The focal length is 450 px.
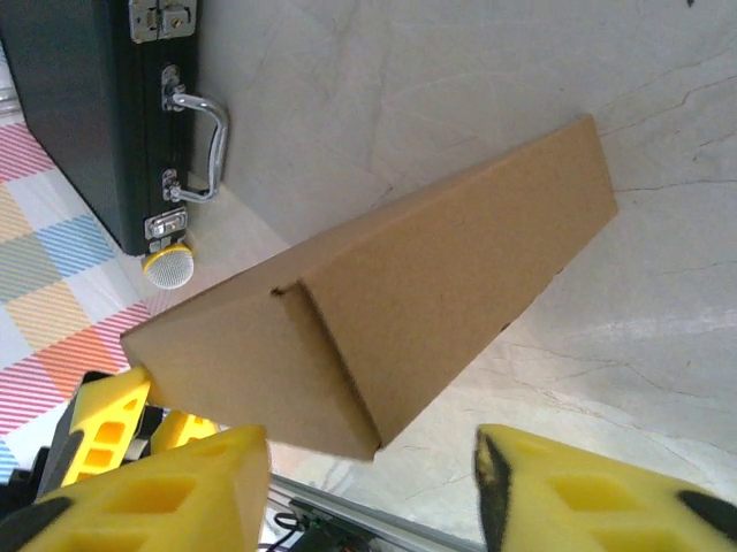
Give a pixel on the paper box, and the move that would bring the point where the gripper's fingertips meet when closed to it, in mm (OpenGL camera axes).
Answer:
(393, 309), offset (5, 28, -5)

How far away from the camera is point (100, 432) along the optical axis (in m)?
0.206

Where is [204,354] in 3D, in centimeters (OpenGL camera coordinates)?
(-4.9, -2.4, -14.0)

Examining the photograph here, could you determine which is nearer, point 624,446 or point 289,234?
point 624,446

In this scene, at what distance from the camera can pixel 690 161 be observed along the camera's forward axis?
0.151 m

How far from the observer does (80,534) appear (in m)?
0.058

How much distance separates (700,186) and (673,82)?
3.6cm

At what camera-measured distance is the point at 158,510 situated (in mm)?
73

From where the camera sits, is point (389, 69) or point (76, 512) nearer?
point (76, 512)

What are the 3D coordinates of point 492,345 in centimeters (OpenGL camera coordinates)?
(7.2, -3.8, -25.2)

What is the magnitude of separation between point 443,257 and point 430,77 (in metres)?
0.127

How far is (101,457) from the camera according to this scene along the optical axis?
0.676 feet

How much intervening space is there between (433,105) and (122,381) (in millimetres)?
198

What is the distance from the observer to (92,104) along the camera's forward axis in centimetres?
31.1

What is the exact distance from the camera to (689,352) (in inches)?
7.06

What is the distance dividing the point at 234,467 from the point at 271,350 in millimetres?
31

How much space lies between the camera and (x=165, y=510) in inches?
2.89

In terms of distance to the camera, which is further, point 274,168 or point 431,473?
point 431,473
